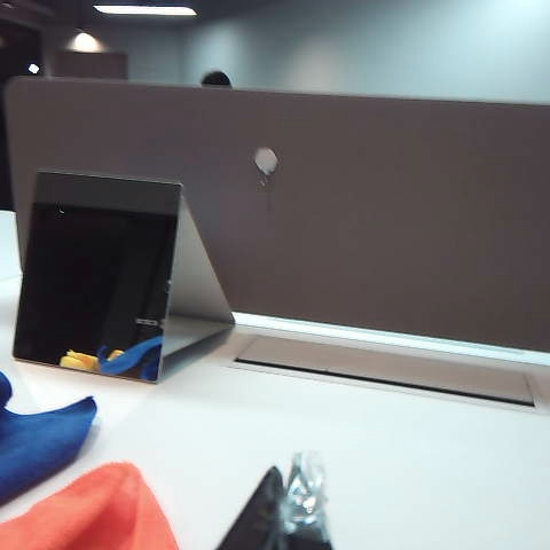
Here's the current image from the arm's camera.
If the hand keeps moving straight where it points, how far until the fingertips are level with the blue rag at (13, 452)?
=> around 21.6 centimeters
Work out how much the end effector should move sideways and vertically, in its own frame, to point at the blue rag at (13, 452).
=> 25.6 centimeters left, 26.1 centimeters down
